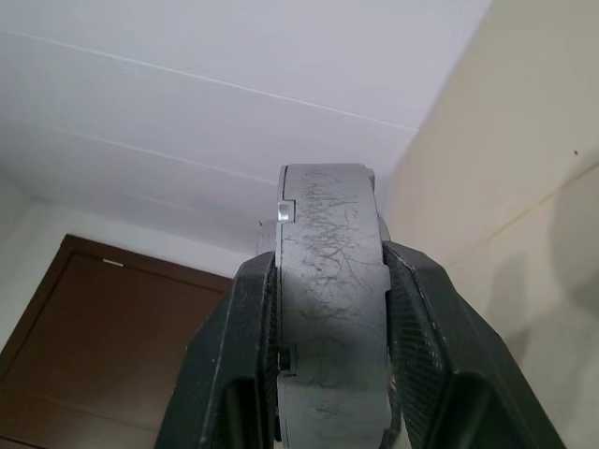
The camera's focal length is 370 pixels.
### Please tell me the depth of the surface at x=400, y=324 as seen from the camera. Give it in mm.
78 mm

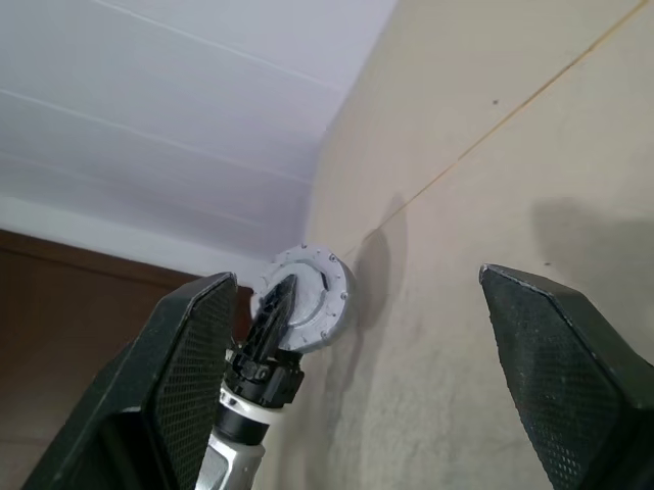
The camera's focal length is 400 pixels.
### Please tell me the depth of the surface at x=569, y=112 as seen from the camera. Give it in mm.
182 mm

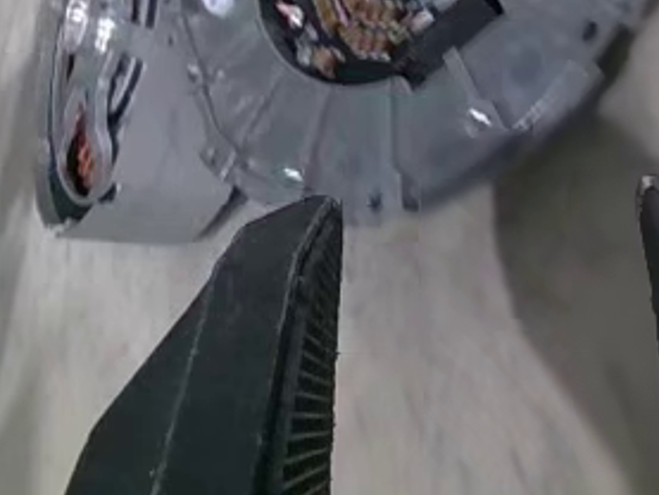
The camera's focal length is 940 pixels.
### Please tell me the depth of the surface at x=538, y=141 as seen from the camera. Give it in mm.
110 mm

